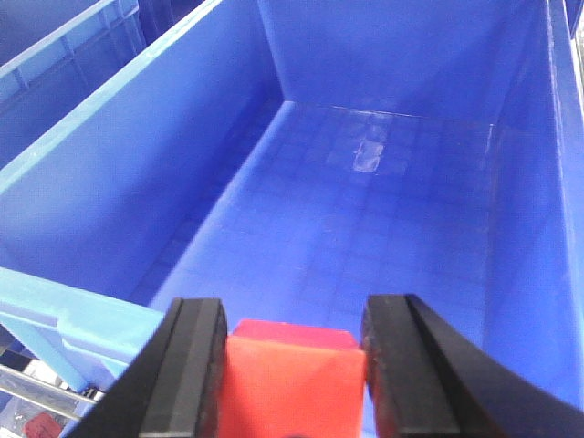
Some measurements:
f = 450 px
Q: Would point x=199, y=308 be farther from the viewpoint than point x=59, y=37? (Y/N)
A: N
Q: Between the matte red cube at pixel x=294, y=378 and point x=305, y=53, what's the distance? (Unit: inches) Just the number.
A: 21.4
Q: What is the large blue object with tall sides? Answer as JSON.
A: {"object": "blue plastic bin"}
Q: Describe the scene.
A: A gripper with two dark fingers is at the bottom of the view, with a red block-like object between them. Beyond it is a large blue bin that looks empty, with part of another blue container at the upper left.
Q: distance from camera to point x=305, y=53? (Unit: inches) Just the number.
A: 23.2
Q: Quick one: point x=433, y=229 or the matte red cube at pixel x=294, y=378, which is farther out from the camera?
A: point x=433, y=229
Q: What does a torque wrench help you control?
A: How tightly a fastener is turned
